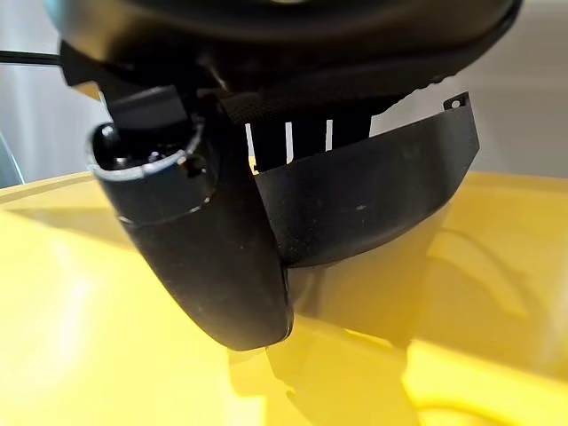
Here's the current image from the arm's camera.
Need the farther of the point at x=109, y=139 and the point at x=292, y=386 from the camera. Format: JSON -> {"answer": "point at x=292, y=386"}
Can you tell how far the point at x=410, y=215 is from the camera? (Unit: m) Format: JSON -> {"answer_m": 0.081}
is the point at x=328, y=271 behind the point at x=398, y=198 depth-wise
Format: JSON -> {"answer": true}
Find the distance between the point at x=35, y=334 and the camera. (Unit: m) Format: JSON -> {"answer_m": 0.132}
